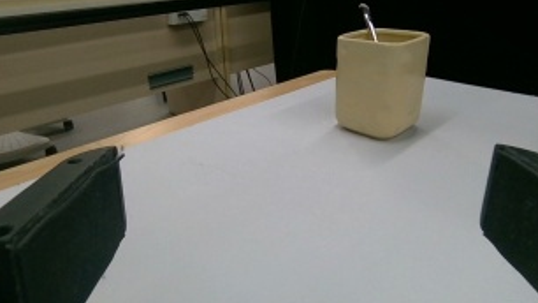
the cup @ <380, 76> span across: 10 cm
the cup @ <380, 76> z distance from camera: 40 cm
